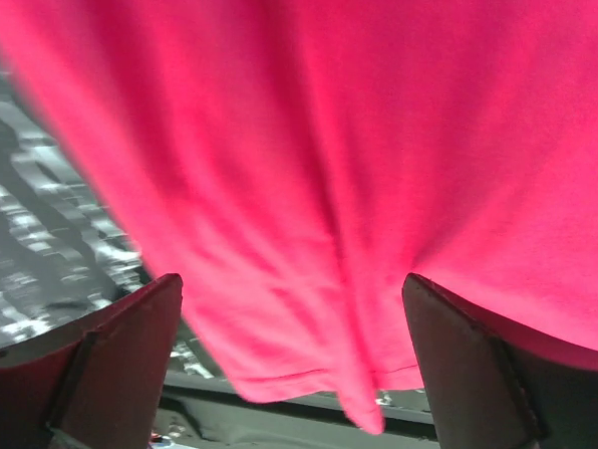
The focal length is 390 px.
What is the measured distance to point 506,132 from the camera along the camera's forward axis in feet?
0.391

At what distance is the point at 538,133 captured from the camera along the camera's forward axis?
0.381ft

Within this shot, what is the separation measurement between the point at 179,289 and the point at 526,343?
0.375 ft

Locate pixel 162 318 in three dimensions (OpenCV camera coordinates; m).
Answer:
(-0.045, 0.031, 0.127)

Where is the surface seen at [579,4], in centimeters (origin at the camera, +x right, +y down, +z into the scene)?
(6.8, -5.3, 9.6)

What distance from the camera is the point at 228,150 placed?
148 mm

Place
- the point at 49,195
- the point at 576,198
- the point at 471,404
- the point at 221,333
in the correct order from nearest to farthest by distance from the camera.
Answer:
the point at 471,404, the point at 576,198, the point at 49,195, the point at 221,333

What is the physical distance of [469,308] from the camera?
0.353 ft

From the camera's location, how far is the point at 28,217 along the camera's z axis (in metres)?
0.211

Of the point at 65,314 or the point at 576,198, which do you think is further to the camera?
the point at 65,314

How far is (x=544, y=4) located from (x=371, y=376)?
0.176m

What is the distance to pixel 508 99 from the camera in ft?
0.373

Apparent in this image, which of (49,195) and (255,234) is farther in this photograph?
(49,195)

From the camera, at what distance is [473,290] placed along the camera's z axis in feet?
0.535

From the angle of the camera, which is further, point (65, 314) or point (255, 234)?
point (65, 314)

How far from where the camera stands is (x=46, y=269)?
24.4 centimetres

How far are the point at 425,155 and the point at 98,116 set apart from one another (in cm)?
12.2

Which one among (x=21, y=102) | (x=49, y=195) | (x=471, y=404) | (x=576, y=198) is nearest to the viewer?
(x=471, y=404)

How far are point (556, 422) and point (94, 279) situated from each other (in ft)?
0.792

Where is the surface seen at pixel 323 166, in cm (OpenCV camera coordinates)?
(0.9, -2.1, 14.4)

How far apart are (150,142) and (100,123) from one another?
0.019 meters

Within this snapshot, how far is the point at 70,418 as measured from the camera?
0.076 metres

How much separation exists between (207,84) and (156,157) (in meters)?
0.044
